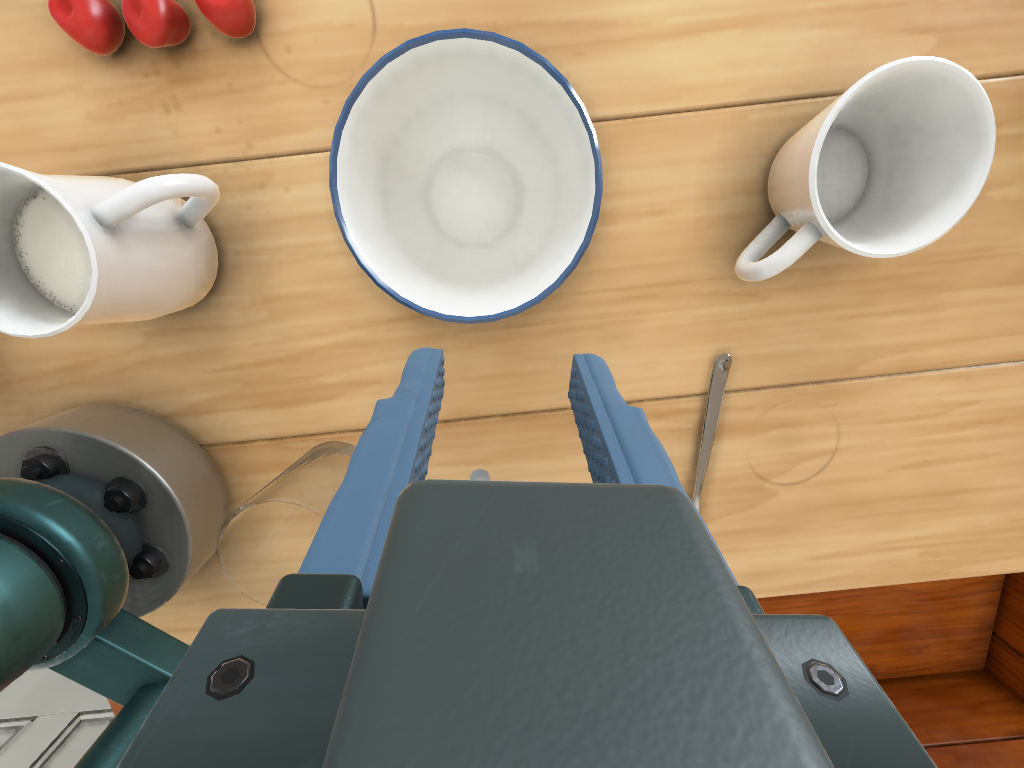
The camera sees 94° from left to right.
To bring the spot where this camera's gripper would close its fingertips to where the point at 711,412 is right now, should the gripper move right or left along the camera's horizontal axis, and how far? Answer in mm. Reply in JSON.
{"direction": "right", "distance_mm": 144}

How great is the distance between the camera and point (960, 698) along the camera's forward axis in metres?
0.778

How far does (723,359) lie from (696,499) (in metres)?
0.105

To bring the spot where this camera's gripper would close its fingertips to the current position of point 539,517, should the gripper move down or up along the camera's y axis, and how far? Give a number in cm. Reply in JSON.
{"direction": "down", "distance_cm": 1.7}

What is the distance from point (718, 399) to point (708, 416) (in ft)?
0.046

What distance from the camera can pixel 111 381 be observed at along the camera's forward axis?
330 millimetres

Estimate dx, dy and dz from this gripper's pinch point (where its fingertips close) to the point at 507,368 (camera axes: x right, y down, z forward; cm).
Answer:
(-0.2, -0.7, 16.4)

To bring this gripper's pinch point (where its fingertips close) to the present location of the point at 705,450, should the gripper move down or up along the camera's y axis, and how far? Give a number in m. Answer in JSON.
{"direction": "down", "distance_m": 0.052}

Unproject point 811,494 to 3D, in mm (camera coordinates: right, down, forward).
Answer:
(230, 85, 365)

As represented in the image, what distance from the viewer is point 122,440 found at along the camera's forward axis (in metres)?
0.300

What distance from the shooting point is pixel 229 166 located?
29.3cm

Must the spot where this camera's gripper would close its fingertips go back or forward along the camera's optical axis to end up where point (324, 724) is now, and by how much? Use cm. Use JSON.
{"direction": "back", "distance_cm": 12.0}

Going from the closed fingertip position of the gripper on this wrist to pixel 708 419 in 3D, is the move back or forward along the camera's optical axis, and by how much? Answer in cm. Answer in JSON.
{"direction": "forward", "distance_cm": 17.1}

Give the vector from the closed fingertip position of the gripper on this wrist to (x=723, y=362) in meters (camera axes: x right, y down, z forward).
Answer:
(0.149, -0.011, 0.162)

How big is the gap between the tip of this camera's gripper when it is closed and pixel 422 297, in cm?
12.0

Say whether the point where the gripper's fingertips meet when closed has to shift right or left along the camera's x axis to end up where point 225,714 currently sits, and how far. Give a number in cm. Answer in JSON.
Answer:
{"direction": "left", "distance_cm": 2.8}

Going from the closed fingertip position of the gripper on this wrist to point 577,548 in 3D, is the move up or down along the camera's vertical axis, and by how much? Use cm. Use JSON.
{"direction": "down", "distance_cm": 1.9}

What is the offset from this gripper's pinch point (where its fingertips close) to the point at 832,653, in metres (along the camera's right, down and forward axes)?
(0.041, 0.037, -0.110)

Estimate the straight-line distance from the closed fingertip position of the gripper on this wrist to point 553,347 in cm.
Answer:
16.4
